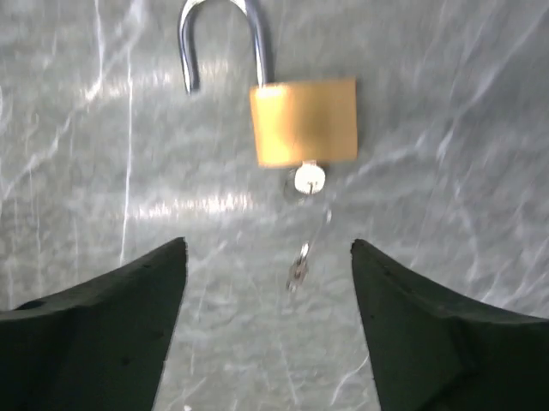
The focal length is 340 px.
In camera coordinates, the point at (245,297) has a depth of twenty-nine centimetres.
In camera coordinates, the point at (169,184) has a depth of twenty-five centimetres.
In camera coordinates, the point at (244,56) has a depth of twenty-two centimetres.
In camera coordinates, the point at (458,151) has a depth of twenty-two centimetres.
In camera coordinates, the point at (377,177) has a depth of twenty-four centimetres.
